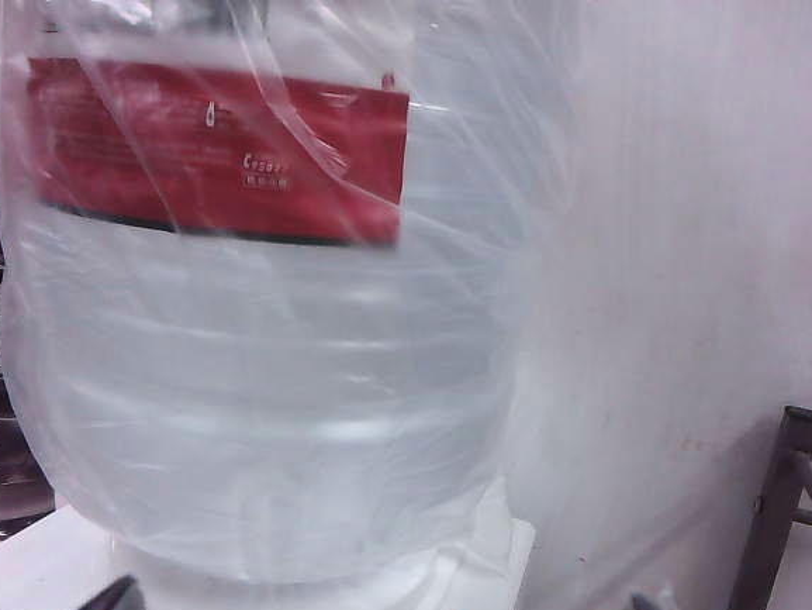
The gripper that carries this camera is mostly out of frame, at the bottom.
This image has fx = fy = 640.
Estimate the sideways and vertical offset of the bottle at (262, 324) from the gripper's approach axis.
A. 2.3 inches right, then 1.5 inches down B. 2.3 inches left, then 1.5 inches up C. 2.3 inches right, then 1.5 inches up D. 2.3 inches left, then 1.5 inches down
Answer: D. 2.3 inches left, then 1.5 inches down
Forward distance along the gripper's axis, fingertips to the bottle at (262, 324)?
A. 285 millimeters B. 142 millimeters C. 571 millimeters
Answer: B. 142 millimeters
